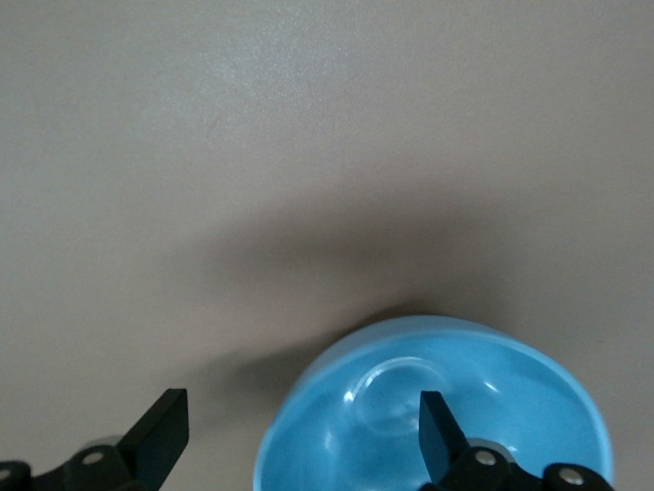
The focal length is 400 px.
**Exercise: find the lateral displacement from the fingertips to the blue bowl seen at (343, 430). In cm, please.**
right by 1.7

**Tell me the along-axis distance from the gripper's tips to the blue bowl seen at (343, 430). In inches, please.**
0.9

